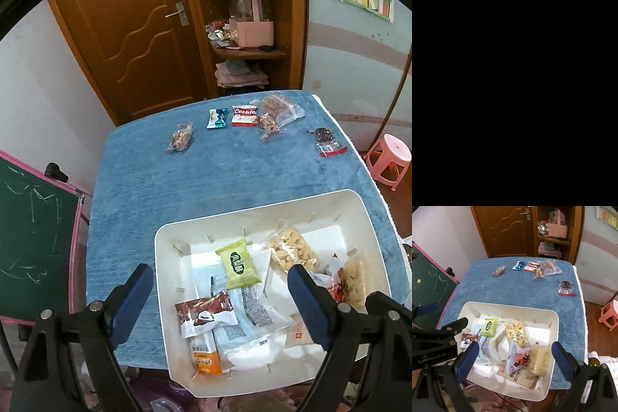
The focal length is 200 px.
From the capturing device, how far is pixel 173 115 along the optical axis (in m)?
0.535

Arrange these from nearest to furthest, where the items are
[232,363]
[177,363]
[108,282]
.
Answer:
[177,363], [232,363], [108,282]

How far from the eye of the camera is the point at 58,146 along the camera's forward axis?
0.846m

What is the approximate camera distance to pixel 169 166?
0.439m

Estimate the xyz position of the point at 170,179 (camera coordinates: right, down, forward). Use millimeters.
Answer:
(-78, -57, 420)

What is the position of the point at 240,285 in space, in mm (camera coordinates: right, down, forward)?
(47, 111, 252)

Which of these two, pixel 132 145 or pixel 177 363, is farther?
pixel 132 145

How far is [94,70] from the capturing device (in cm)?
102.0

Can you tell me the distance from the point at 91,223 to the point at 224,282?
13.53 inches

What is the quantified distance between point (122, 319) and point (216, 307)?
0.198 m

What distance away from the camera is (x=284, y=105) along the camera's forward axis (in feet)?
1.387

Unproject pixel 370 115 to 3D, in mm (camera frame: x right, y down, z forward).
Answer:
(1033, -604, 807)

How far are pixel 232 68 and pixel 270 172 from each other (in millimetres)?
981

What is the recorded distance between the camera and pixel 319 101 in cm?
47.9

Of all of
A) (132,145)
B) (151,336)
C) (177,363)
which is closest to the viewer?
(177,363)

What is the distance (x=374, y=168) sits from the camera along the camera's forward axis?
0.926 meters

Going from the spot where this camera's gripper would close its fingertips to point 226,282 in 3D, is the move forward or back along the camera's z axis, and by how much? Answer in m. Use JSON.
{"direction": "forward", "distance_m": 0.137}

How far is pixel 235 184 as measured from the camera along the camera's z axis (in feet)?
1.257

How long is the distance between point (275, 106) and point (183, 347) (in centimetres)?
55.1

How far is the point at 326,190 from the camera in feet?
1.107

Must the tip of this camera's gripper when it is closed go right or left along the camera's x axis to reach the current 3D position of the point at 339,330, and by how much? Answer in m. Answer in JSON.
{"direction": "right", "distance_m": 0.046}

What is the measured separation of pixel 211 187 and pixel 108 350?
35.5 centimetres

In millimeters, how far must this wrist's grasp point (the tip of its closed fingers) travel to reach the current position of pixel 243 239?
176

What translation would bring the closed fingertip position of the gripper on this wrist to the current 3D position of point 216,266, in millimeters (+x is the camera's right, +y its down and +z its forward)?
(9, 55, 170)

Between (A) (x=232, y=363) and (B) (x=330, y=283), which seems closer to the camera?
(B) (x=330, y=283)

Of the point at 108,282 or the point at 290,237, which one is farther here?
the point at 108,282

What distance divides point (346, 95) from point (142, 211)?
113.4 centimetres
